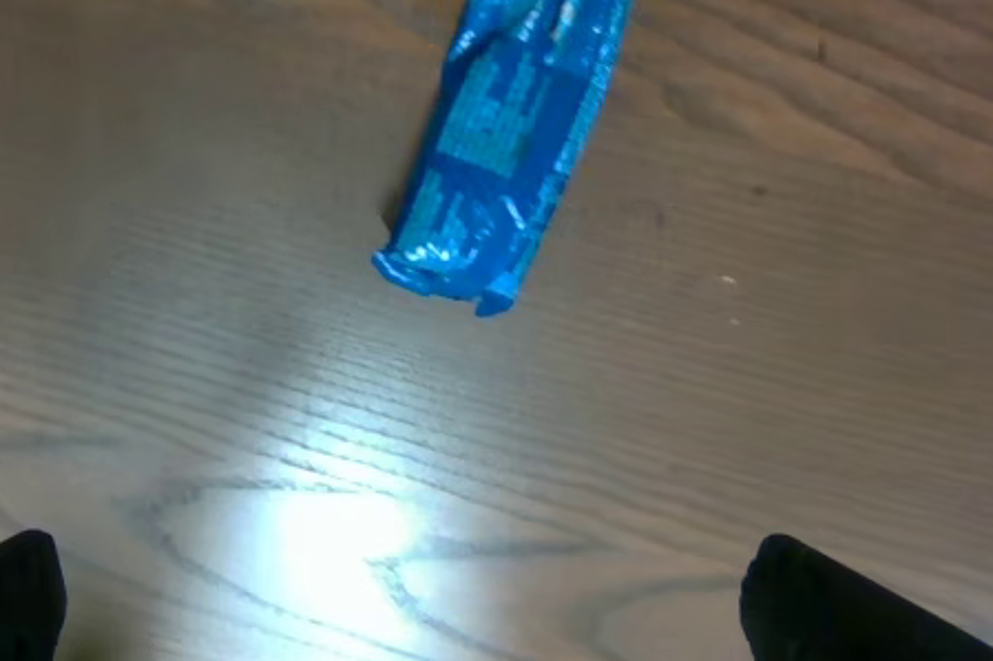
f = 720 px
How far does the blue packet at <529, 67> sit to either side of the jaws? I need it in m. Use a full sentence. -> The off-center distance of the blue packet at <529, 67> from the gripper centerline is 0.044 m to the right.
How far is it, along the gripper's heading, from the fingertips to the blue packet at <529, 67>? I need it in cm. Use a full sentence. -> Looking down the gripper's axis, the fingertips are behind the blue packet at <529, 67> by 18.5 cm.
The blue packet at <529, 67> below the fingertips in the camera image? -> No.
